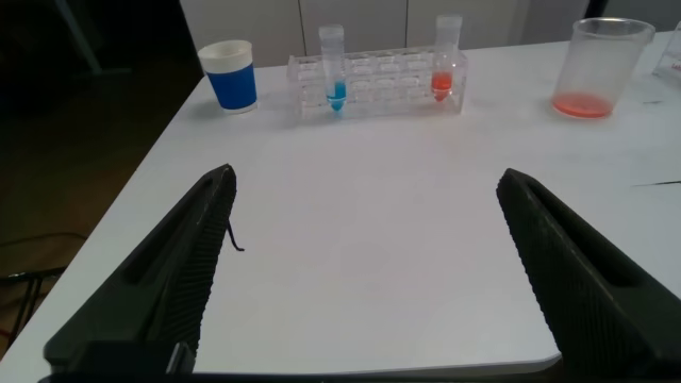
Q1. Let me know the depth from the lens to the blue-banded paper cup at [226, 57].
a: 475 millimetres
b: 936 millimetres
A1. a

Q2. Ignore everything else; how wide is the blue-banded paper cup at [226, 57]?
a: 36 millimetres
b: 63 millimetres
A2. b

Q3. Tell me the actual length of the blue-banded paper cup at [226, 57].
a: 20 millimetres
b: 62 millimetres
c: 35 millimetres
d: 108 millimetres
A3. d

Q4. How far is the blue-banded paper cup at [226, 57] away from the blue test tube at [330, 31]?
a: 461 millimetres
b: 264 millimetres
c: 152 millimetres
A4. c

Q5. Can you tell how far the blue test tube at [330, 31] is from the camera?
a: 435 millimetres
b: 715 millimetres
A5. a

